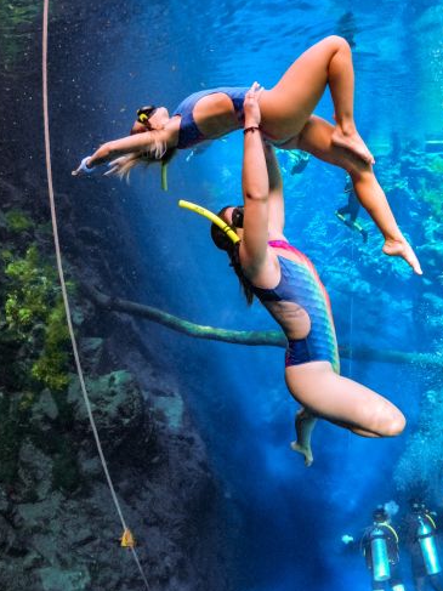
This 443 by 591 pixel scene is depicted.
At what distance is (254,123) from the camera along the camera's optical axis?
2.94 meters

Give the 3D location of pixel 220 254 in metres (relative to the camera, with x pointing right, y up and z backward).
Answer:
(-0.05, 2.28, -28.16)

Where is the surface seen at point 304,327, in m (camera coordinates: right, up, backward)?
(0.53, -0.20, -3.33)

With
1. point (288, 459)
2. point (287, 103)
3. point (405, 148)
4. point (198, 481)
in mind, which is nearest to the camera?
point (287, 103)

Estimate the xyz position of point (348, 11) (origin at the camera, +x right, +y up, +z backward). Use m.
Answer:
(3.51, 7.84, -13.48)

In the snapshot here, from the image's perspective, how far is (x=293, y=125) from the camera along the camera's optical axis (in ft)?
9.78

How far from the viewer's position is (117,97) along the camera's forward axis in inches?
751

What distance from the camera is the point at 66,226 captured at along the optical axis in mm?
14168

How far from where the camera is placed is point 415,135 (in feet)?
102

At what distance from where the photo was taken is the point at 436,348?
18781mm

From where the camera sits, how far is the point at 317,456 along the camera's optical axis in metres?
15.5

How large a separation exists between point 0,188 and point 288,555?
1096cm

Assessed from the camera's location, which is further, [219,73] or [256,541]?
[219,73]

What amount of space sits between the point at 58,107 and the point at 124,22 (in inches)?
234

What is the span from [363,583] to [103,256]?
34.0ft

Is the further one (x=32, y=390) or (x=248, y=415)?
(x=248, y=415)

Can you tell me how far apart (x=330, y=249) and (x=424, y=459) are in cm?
947

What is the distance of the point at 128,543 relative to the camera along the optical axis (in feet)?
14.0

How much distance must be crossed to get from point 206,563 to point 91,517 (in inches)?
126

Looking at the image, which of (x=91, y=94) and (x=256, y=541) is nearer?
(x=256, y=541)

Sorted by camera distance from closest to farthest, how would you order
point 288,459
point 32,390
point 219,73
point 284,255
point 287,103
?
point 287,103 < point 284,255 < point 32,390 < point 288,459 < point 219,73

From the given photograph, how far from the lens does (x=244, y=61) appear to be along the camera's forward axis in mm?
17664

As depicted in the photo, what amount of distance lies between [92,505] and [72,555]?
0.76 meters
